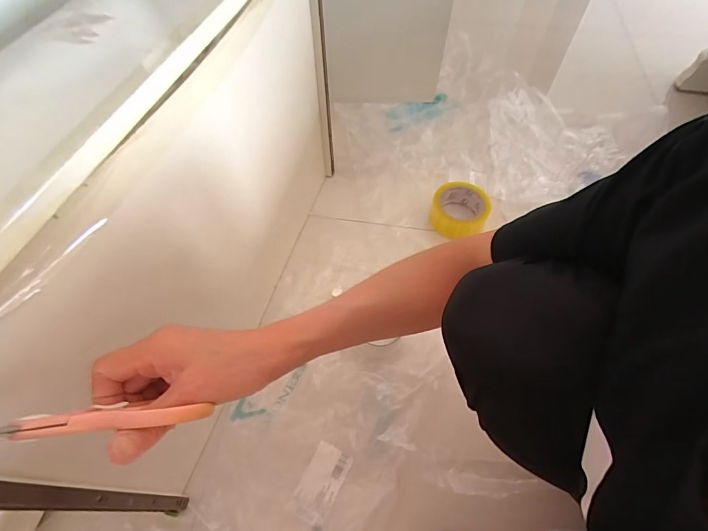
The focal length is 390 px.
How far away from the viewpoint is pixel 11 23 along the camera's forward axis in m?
0.447

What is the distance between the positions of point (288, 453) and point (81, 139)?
1.413ft

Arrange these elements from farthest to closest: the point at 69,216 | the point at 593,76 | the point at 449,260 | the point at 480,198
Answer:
the point at 593,76 → the point at 480,198 → the point at 449,260 → the point at 69,216

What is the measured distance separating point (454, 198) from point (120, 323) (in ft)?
1.885

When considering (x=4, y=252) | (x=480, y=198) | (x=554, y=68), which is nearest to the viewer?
(x=4, y=252)

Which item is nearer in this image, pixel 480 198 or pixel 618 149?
pixel 480 198

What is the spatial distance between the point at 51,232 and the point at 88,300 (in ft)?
0.199

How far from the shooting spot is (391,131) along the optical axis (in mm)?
794

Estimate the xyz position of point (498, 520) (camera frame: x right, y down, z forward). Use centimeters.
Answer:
(18.2, 32.0, 48.5)

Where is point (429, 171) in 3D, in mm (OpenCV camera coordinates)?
(145, -183, 749)

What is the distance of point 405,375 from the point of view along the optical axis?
556 mm

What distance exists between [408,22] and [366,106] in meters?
0.232

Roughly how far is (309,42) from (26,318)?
18.17 inches

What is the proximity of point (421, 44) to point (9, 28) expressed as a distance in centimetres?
75.1

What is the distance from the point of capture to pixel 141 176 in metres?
0.287

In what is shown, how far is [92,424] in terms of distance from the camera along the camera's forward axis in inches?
8.53

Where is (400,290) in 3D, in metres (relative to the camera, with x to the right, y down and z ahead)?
(0.040, 0.022, 0.334)

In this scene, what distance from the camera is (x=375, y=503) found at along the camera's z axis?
1.523 ft

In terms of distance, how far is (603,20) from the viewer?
45.16 inches

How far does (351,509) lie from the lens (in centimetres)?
46.2

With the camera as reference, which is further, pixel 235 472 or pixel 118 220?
pixel 235 472

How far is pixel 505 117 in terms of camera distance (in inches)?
31.85
